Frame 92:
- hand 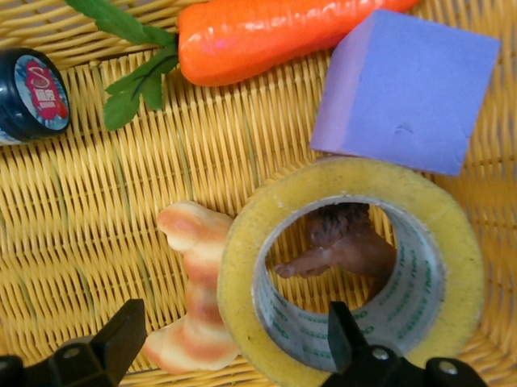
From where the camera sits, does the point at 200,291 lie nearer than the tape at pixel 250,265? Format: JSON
{"result": false}

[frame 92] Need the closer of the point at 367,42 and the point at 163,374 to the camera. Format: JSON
{"result": "point at 367,42"}

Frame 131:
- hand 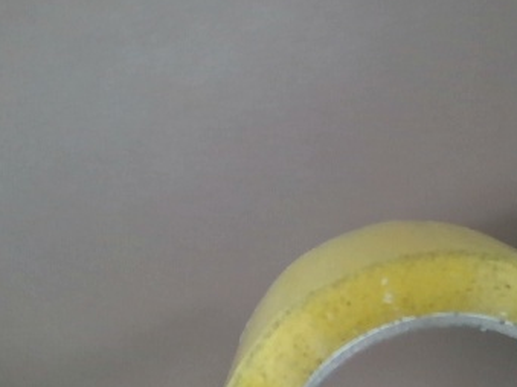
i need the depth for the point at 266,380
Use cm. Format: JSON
{"result_cm": 12.6}

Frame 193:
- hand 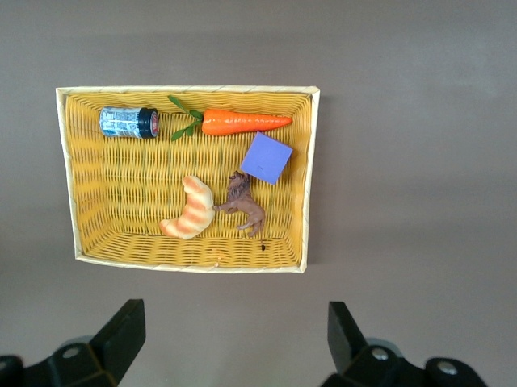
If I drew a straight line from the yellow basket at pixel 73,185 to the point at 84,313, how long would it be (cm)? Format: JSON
{"result_cm": 27.6}

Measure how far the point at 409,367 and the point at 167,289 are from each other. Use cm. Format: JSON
{"result_cm": 54.9}

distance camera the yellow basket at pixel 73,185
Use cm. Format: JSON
{"result_cm": 49.5}

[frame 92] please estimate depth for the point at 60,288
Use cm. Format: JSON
{"result_cm": 22.0}

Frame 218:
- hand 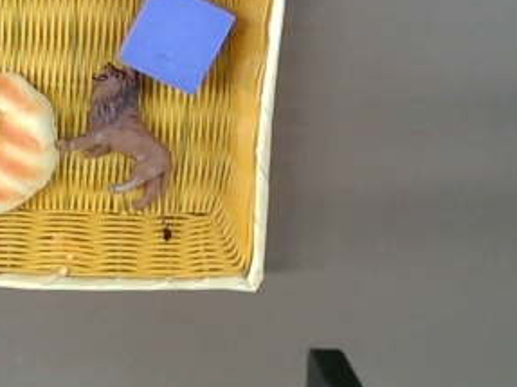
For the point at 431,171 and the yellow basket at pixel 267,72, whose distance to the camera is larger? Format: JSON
{"result": "point at 431,171"}

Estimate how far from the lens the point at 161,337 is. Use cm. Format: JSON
{"result_cm": 59.8}

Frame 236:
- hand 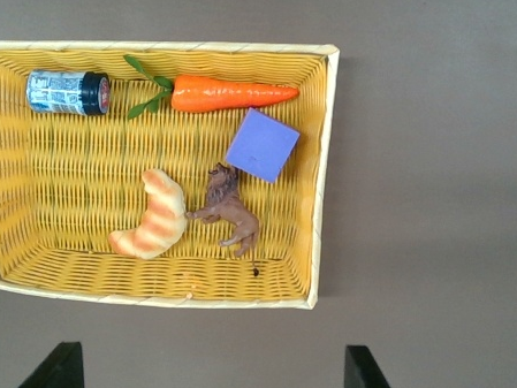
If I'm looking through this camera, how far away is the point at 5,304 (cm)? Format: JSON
{"result_cm": 58.2}

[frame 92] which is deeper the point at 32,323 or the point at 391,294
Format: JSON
{"result": "point at 32,323"}

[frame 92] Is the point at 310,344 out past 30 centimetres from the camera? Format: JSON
{"result": false}

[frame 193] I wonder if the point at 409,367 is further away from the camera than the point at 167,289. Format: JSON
{"result": false}

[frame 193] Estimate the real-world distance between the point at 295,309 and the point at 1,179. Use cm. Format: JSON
{"result_cm": 58.5}

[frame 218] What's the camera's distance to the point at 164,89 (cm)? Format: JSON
{"result_cm": 52.6}

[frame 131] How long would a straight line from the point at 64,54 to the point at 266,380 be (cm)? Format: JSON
{"result_cm": 31.9}

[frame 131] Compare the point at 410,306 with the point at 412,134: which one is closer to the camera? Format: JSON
{"result": "point at 410,306"}

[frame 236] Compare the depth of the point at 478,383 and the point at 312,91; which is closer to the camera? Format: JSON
{"result": "point at 312,91"}

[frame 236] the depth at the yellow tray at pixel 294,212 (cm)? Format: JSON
{"result_cm": 54.1}

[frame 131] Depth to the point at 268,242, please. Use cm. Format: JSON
{"result_cm": 37.4}

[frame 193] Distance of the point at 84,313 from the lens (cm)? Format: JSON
{"result_cm": 60.7}

